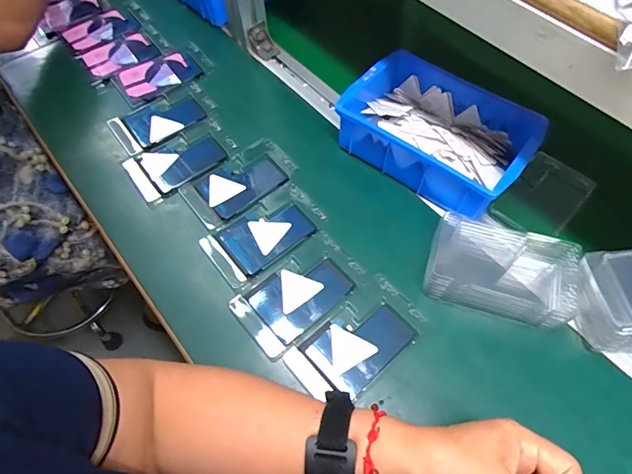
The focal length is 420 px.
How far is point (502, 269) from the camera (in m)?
0.380
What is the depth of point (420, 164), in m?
0.445
